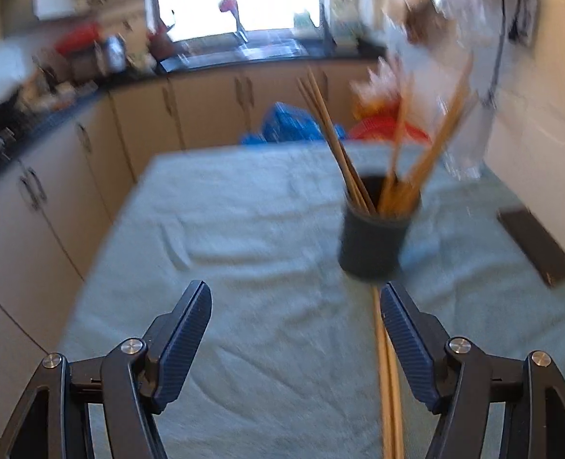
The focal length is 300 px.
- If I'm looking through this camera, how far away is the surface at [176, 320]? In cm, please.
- The camera is separated from the surface at [176, 320] by 9.1cm.
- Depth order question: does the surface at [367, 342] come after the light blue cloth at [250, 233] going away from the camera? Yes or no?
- no
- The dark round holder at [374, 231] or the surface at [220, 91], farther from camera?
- Seen from the camera, of the dark round holder at [374, 231] and the surface at [220, 91] the further one is the surface at [220, 91].
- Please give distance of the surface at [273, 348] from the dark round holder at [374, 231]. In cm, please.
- Measured in 3D, the distance from the surface at [273, 348] to the dark round holder at [374, 231] is 15.2cm.
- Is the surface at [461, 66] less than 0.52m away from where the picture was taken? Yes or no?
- no
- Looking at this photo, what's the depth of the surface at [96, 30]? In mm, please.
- The range from the camera to the surface at [96, 30] is 1332mm.
